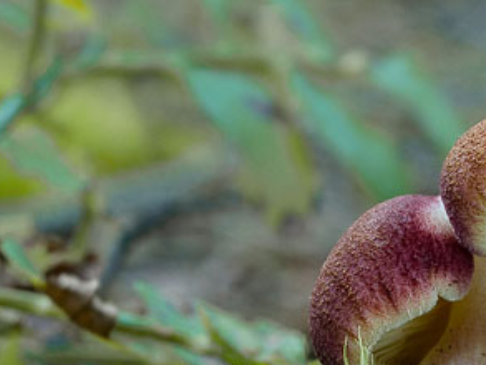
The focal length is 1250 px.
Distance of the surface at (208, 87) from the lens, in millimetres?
268

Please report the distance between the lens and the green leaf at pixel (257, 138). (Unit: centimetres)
27.4

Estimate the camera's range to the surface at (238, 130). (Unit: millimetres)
270

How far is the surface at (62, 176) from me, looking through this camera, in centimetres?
25.1

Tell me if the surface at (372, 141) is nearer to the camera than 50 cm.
Yes.

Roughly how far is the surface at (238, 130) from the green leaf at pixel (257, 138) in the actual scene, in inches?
0.2

